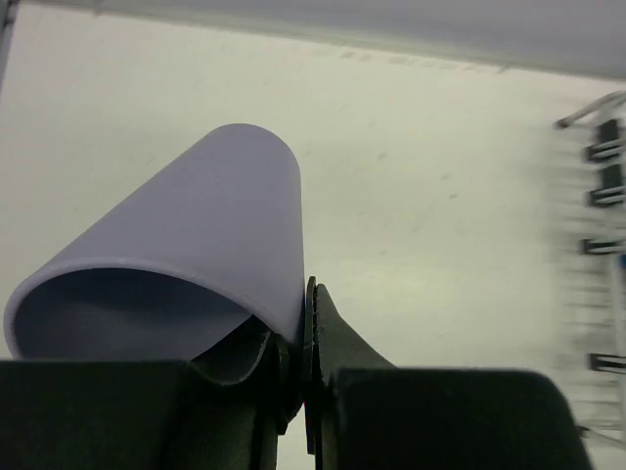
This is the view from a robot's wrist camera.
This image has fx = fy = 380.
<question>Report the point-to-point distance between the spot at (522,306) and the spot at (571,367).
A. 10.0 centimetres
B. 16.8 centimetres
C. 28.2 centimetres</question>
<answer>A.</answer>
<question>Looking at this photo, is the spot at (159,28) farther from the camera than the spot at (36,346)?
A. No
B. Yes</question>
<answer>B.</answer>
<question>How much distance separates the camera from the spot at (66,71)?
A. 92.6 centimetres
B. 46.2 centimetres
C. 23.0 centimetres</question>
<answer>B.</answer>
